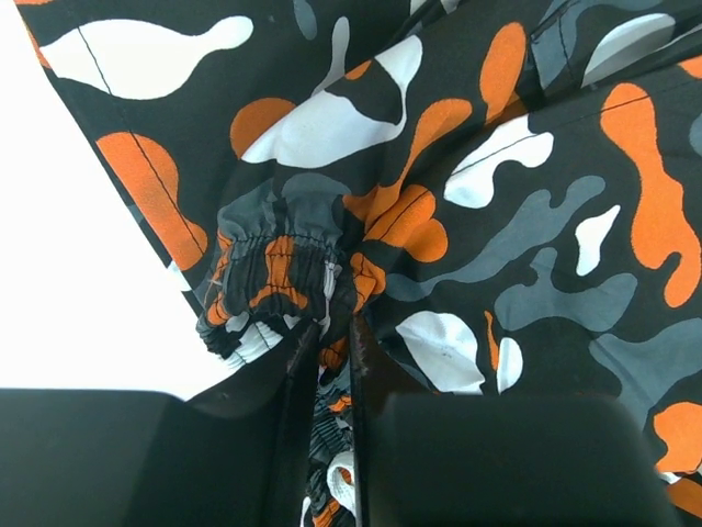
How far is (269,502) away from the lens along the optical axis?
0.225 ft

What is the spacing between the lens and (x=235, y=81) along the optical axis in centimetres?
12.6

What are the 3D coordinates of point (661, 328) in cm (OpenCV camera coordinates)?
(12.2, 2.4, 16.7)

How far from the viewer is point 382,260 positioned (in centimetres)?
14.0

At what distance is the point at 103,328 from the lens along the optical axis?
157 mm

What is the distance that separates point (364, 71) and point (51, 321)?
136 millimetres

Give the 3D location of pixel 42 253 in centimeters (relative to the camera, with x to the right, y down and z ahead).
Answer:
(-10.1, -0.5, 13.9)

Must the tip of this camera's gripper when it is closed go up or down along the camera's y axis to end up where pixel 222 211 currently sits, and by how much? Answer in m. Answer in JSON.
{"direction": "up", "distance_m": 0.034}

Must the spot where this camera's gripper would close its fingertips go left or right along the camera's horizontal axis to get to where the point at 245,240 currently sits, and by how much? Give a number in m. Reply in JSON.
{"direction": "left", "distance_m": 0.026}

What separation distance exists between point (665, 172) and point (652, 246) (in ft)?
0.089

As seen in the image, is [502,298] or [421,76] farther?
[502,298]

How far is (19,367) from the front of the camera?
158mm

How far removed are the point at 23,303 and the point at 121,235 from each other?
44mm

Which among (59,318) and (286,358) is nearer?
(286,358)

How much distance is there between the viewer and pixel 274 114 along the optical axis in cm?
13.3

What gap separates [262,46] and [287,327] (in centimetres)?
8.1

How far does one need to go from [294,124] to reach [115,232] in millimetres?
70

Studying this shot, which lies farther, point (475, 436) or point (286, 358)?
point (286, 358)

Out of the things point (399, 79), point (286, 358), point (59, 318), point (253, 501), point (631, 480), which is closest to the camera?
point (631, 480)

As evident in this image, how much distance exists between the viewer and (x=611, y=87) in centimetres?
13.5

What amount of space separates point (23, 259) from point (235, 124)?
83 millimetres

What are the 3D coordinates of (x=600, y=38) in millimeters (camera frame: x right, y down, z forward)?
(75, -69, 128)

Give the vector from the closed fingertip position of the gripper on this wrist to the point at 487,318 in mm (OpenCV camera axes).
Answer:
(58, 3, 15)

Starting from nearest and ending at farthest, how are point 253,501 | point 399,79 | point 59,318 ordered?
point 253,501 < point 399,79 < point 59,318

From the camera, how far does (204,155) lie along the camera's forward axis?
134 millimetres

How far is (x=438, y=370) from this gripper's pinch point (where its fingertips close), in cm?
4.5

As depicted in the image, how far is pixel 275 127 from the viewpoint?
12.4 centimetres
